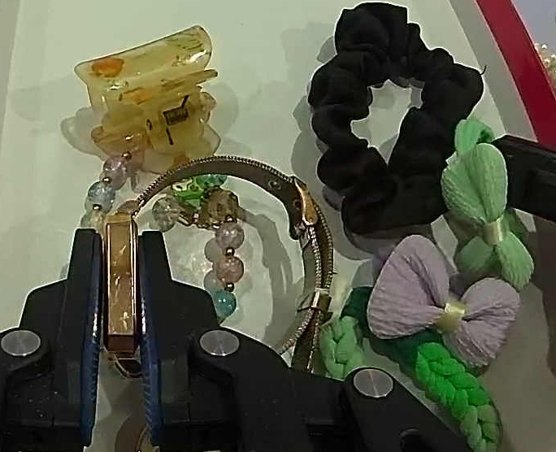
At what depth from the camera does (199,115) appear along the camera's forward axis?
5.38 inches

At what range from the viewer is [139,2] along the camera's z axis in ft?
0.525

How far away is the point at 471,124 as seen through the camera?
15.4 cm

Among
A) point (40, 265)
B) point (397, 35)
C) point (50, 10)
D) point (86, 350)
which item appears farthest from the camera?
point (397, 35)

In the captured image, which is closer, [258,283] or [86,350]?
[86,350]

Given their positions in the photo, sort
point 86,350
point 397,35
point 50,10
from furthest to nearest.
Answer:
1. point 397,35
2. point 50,10
3. point 86,350

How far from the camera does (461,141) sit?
0.502 ft

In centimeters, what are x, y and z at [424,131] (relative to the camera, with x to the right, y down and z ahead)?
(4.8, -2.7, 15.4)

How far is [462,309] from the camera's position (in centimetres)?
13.4

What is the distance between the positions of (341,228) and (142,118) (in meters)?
0.069

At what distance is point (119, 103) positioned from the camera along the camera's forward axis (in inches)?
4.94

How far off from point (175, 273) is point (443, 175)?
8.6 centimetres

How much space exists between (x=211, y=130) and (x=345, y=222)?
4.9 centimetres

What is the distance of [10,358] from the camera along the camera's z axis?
70mm

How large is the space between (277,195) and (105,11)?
0.289 ft

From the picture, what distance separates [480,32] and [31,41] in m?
0.185

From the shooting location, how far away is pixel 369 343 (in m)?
0.142

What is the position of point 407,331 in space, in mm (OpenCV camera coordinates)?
(37, 29, 134)

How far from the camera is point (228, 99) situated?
159 mm

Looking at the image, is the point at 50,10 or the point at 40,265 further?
the point at 50,10

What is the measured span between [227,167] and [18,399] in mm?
88

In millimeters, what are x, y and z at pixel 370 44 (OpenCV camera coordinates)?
(35, -60, 166)

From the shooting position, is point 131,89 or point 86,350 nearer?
point 86,350
